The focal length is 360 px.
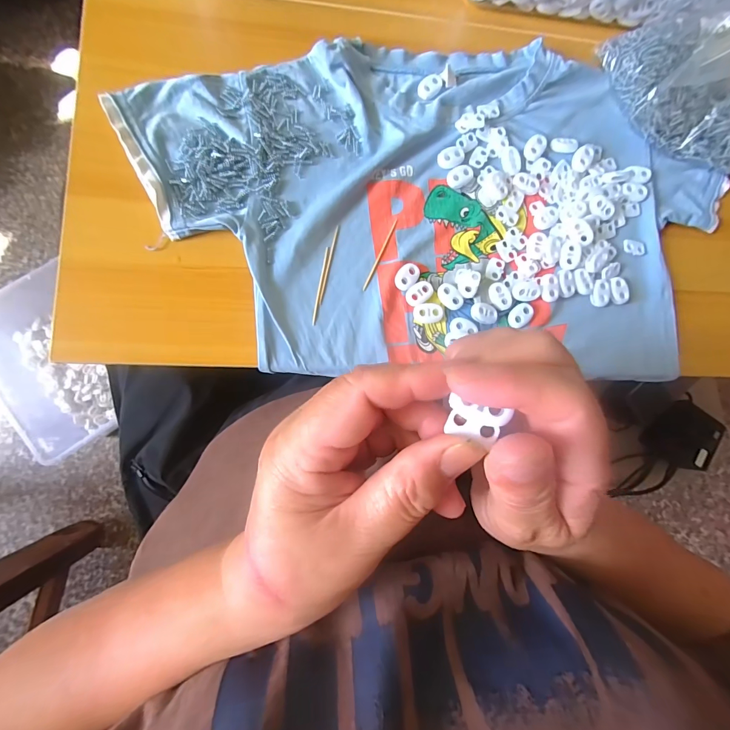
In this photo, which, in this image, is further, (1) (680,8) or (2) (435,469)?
(1) (680,8)

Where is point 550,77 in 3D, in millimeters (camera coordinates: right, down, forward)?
(156, -242, 304)

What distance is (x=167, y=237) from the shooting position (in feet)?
0.847

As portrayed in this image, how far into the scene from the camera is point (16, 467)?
2.371ft

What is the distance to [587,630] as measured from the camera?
0.157m

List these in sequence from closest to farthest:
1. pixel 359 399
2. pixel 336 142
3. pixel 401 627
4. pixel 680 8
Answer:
pixel 359 399 → pixel 401 627 → pixel 336 142 → pixel 680 8

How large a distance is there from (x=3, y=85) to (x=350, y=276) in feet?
3.532

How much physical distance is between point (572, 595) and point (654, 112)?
0.364 m

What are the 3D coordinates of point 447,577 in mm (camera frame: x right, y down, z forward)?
(38, 99, 171)

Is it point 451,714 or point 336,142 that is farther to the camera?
point 336,142

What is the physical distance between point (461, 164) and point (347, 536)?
0.287 meters

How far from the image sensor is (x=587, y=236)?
292mm

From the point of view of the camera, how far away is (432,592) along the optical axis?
16.6cm

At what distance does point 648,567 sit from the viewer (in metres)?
0.212

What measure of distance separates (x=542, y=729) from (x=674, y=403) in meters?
0.531

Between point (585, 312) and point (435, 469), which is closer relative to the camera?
point (435, 469)

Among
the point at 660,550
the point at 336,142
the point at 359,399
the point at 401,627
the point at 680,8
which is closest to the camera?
the point at 359,399

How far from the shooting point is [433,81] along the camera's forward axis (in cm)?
29.4

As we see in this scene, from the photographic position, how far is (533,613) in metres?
0.169

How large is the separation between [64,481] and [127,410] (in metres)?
0.592

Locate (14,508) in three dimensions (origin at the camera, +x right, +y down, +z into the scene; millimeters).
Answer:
(-690, 283, 716)

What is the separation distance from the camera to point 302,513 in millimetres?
128

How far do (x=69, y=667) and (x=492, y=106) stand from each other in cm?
45.5
